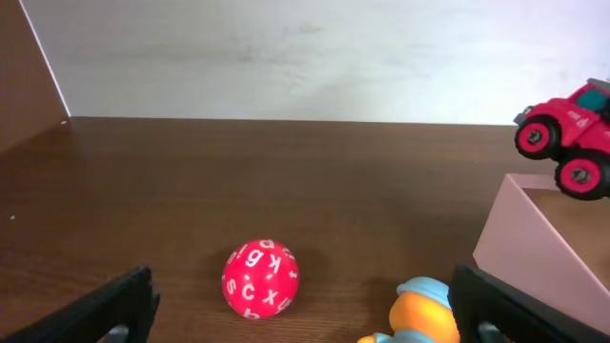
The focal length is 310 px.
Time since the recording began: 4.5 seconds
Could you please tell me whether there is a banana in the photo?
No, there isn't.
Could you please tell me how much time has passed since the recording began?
4.5 seconds
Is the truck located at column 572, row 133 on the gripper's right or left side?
right
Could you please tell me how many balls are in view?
One ball
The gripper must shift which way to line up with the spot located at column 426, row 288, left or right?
right
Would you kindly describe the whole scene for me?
A pinkish-red ball with white letters sits on a dark brown surface, with an orange and light blue object near the bottom edge. On the right, a pink toy vehicle with black wheels appears above a pale pink box. Two dark gripper fingers reach in from the lower corners, and a pale wall is at the back.
